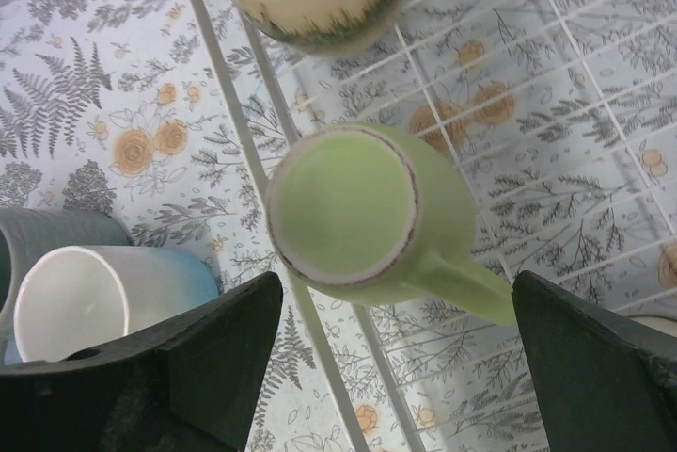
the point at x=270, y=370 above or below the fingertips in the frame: Below
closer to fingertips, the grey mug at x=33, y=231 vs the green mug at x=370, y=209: The green mug
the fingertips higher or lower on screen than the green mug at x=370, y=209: Lower
